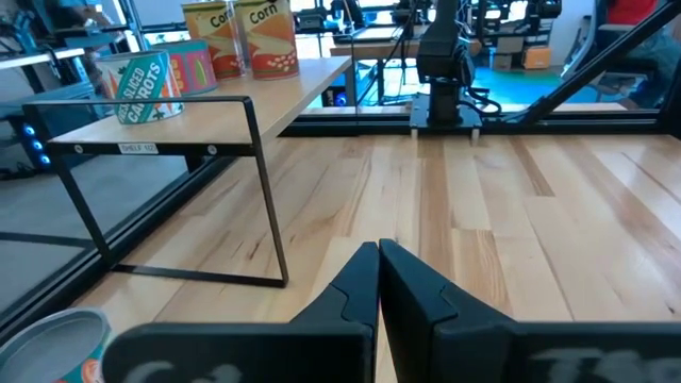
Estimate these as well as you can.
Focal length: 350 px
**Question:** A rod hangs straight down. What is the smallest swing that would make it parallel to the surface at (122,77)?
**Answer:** Approximately 12°.

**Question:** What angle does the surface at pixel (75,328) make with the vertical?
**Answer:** Approximately 71°.

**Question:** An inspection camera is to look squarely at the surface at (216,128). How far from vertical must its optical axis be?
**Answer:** Approximately 2°.

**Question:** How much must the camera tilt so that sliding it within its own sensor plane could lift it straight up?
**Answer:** Approximately 31°.

